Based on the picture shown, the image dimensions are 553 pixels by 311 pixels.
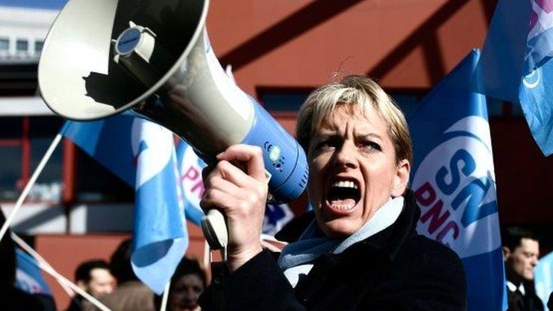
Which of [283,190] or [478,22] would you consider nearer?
[283,190]

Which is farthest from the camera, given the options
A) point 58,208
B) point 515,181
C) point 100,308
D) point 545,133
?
point 58,208

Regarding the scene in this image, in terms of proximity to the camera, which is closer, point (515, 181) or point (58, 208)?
point (515, 181)

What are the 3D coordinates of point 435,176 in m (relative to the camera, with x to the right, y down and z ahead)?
(0.73, 0.10, 4.10)

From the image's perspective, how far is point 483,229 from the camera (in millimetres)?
3911

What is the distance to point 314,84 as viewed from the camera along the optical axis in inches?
525

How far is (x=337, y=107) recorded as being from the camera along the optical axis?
1.83m

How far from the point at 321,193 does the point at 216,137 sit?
30cm

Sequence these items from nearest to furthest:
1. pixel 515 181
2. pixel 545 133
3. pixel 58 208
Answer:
pixel 545 133
pixel 515 181
pixel 58 208

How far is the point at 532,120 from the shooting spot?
3.59m

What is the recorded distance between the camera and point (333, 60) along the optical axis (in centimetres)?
1314

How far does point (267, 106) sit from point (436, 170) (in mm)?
9471

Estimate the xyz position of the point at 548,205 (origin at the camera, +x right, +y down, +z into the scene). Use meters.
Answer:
(3.82, 0.70, 12.46)

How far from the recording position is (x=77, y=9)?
1826 mm

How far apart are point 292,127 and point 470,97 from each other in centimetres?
902

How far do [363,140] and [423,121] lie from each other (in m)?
2.52

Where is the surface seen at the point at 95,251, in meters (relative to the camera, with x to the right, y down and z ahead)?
(-3.19, 1.69, 15.93)

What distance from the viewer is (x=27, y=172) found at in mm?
17730

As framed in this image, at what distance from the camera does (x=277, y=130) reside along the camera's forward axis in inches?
72.6

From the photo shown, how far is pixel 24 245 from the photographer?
5.56 m

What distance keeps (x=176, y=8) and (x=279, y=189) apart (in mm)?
453

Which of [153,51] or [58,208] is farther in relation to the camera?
[58,208]

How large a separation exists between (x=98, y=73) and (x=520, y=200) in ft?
37.5
